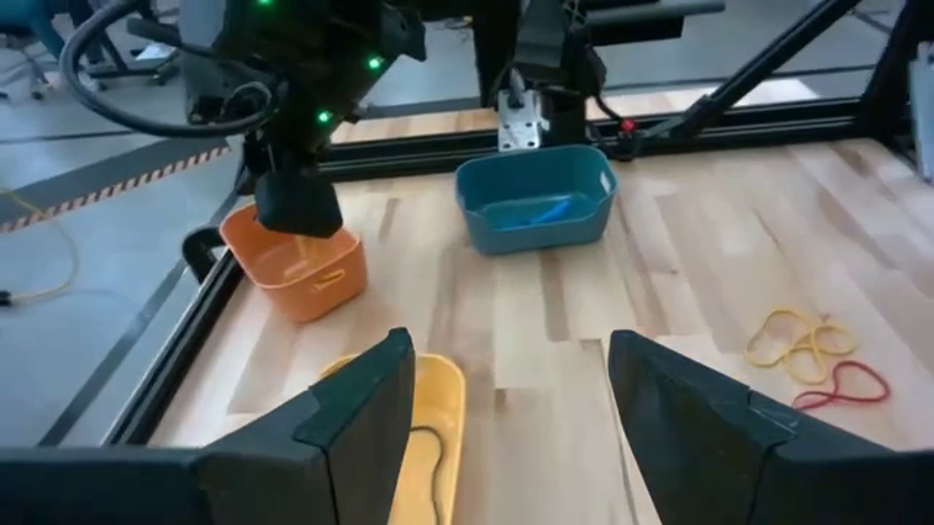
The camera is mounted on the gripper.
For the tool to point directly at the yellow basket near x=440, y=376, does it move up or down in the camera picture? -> down
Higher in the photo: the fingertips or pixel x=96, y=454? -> the fingertips
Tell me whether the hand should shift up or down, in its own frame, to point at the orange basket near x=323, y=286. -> down
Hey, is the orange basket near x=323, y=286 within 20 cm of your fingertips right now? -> nope
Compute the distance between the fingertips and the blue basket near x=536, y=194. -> 43.6 cm
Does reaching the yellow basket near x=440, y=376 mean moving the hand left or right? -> left
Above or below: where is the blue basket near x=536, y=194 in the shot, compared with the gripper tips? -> above
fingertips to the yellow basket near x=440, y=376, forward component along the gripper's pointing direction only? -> 18.4 cm
